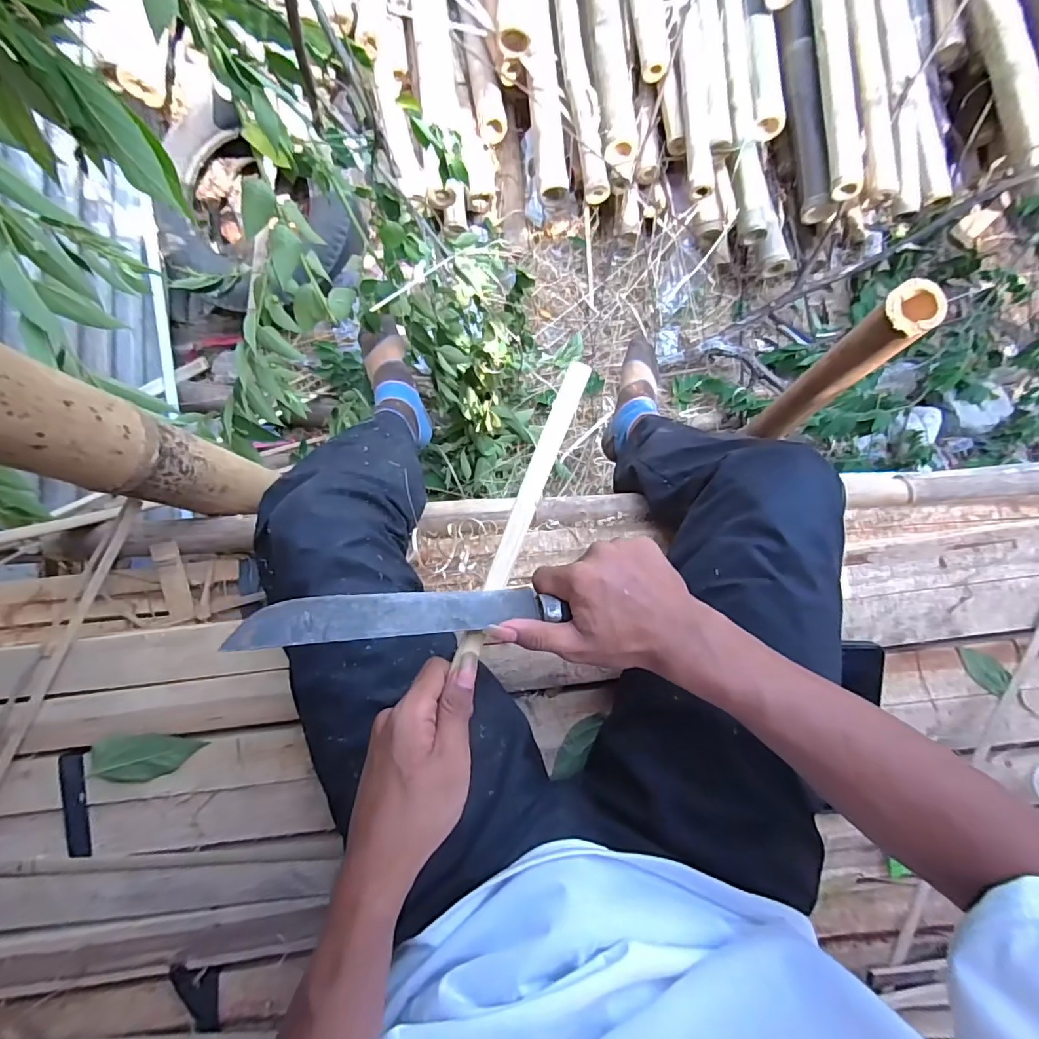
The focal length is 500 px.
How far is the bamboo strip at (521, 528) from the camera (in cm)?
35.1
